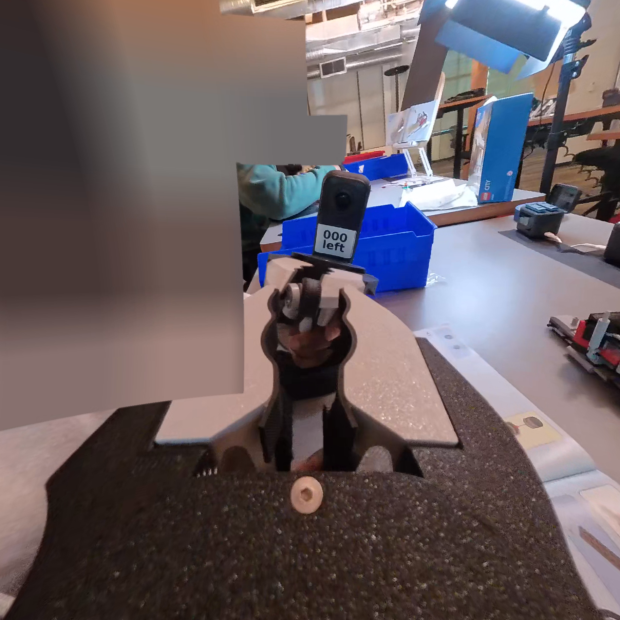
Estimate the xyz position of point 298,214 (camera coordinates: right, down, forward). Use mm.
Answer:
(-43, -358, 1011)

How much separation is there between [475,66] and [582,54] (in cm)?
137.3

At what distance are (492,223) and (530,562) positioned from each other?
0.789 metres

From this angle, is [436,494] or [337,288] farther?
[337,288]

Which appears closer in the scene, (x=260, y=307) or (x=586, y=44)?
(x=260, y=307)

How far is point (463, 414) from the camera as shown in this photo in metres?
0.070

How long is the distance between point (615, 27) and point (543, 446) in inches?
263.38

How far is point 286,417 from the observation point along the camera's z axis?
28.3 cm

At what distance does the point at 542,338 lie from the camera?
31.3 cm

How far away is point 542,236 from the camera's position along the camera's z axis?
1.809 feet

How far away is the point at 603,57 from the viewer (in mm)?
3830

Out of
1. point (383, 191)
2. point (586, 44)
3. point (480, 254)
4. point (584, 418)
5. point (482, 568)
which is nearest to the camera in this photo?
point (482, 568)

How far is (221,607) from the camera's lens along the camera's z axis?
3.9cm

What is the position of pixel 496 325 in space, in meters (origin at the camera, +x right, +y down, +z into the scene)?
(0.239, 0.019, 0.348)

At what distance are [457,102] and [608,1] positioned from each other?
274.3 centimetres

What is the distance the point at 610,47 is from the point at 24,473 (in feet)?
22.555

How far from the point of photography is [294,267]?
0.180 m

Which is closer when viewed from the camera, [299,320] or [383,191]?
[299,320]

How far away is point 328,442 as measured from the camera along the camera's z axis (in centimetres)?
25.1

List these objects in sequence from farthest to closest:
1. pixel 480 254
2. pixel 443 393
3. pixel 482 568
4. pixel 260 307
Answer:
1. pixel 480 254
2. pixel 260 307
3. pixel 443 393
4. pixel 482 568

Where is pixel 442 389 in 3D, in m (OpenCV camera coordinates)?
(0.037, 0.022, 0.076)

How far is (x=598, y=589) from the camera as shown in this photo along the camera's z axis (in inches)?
5.87

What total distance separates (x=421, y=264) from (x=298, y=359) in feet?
0.960
